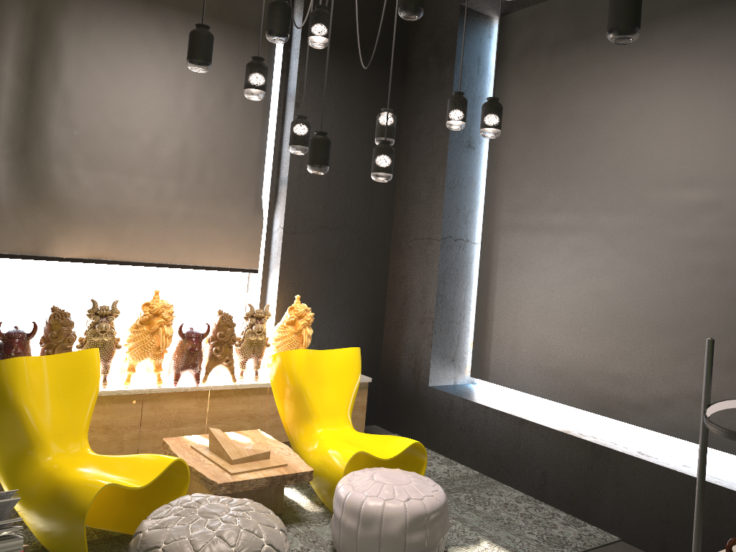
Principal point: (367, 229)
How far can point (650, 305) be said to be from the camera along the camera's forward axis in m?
4.15

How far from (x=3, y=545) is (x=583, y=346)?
3.77 meters

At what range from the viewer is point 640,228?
14.0 ft

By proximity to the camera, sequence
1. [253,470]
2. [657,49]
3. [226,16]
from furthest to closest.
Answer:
[226,16] > [657,49] > [253,470]

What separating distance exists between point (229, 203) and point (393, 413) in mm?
2303

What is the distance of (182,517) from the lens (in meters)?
2.70

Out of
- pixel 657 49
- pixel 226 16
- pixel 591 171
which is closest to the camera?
pixel 657 49

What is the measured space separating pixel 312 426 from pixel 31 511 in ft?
5.33

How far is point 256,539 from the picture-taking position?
260cm

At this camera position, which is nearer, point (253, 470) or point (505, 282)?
point (253, 470)

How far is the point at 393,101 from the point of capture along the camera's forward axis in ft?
19.1

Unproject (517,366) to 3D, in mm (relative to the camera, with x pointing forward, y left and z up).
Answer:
(5023, -1184, -1082)

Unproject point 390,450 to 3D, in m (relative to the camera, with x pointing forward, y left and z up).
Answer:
(3.81, -0.14, -1.32)

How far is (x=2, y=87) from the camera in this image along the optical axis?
13.9 feet

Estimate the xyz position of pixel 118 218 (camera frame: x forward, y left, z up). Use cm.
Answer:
(468, 183, 9)

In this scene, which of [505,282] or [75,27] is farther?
[505,282]

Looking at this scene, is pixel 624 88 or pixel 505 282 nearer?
pixel 624 88

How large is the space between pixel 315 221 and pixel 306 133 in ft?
5.37

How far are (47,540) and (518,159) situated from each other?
161 inches

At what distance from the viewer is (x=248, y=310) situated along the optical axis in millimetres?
5505

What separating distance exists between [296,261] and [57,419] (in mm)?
2372

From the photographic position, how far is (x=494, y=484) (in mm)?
4446

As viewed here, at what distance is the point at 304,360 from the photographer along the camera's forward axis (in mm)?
4083
